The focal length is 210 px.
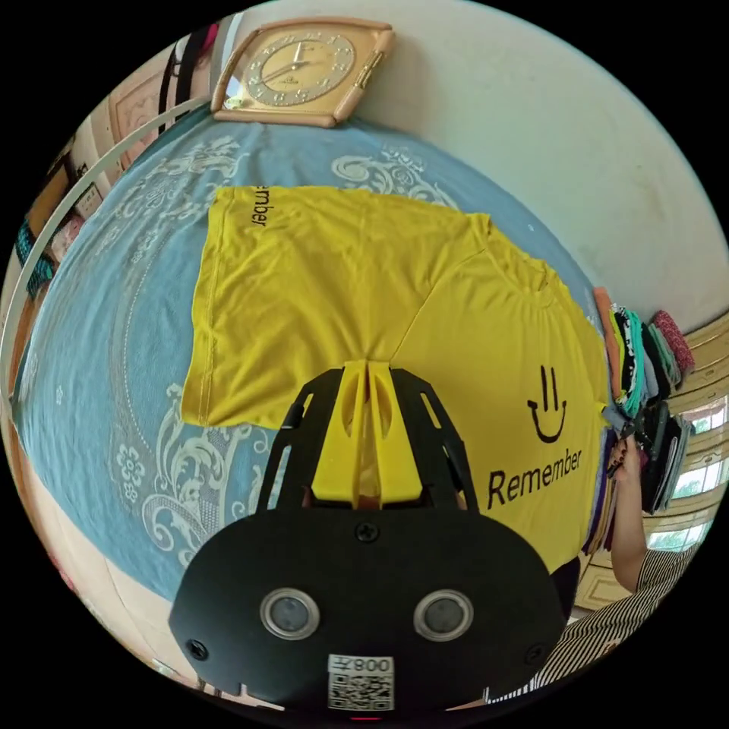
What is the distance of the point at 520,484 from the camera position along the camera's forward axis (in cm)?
25.5

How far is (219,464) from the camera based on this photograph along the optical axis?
16.6cm

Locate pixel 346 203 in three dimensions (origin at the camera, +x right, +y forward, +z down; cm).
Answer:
(-2.9, 25.5, -24.4)

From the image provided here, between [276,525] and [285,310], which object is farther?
[285,310]

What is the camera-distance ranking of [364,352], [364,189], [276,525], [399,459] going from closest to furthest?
[276,525] < [399,459] < [364,352] < [364,189]

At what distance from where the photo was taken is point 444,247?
29.0 cm

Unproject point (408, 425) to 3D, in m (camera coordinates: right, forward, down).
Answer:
(0.017, 0.084, 0.022)

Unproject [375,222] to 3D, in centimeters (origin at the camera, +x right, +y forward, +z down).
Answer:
(1.2, 26.0, -20.8)

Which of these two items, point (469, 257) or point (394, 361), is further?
point (469, 257)

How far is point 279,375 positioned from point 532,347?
400 millimetres

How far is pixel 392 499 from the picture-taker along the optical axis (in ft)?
0.201

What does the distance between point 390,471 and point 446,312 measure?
9.72 inches

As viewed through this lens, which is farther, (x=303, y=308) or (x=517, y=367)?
(x=517, y=367)

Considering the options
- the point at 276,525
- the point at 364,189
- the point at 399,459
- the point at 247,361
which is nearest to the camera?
the point at 276,525

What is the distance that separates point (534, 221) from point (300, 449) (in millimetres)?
858

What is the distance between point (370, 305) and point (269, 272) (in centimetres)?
11.9

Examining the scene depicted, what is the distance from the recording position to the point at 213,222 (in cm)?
19.5

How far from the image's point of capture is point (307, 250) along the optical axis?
0.222 meters

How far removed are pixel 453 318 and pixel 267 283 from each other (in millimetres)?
232

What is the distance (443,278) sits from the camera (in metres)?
0.276

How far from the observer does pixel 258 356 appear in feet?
0.629

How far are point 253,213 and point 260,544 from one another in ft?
1.077

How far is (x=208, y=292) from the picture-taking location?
0.185 m
